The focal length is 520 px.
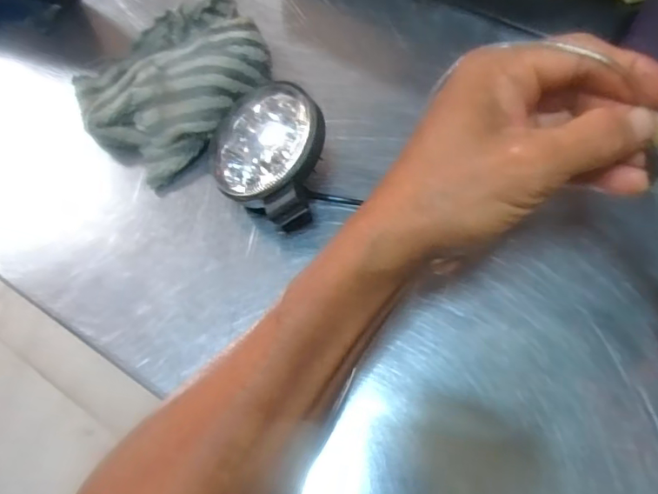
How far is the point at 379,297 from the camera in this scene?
22.9 centimetres

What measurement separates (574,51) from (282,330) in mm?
171

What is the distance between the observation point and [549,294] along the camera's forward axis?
1.027 feet

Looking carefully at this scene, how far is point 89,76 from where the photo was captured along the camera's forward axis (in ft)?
1.268

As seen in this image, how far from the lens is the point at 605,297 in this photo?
1.021 ft

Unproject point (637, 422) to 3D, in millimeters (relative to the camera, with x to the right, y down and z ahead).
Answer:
(168, 95, 281)

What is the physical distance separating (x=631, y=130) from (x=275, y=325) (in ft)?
0.550

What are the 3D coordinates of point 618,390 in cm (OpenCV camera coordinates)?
(16.2, 8.0, 28.9)

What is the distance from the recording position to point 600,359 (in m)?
0.296

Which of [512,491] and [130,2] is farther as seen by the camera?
[130,2]

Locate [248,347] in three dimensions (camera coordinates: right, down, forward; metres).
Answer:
(-0.036, 0.045, 0.231)

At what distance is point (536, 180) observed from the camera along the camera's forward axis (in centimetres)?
20.1

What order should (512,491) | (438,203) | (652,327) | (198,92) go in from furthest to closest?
(198,92) > (652,327) > (512,491) > (438,203)

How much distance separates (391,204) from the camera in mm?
219

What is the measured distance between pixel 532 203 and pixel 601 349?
143 mm

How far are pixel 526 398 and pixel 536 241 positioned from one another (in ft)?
0.320

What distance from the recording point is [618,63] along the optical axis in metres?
0.213

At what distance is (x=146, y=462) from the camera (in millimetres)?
229

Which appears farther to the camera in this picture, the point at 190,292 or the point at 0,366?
the point at 0,366

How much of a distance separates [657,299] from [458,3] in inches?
10.15

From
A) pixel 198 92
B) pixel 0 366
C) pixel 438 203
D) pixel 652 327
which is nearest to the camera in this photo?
pixel 438 203

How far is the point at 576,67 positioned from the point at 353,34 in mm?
227

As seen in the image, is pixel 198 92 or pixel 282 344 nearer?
pixel 282 344
